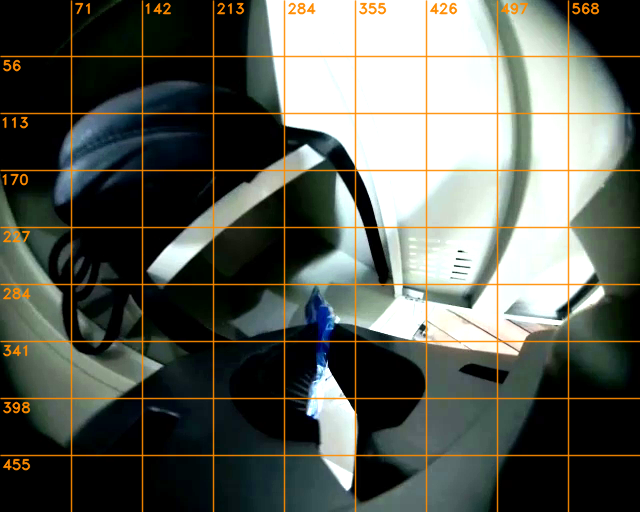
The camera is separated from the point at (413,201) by 11.0 centimetres.
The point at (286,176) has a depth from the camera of 12.4 centimetres.
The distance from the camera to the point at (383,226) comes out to 14.1 centimetres.
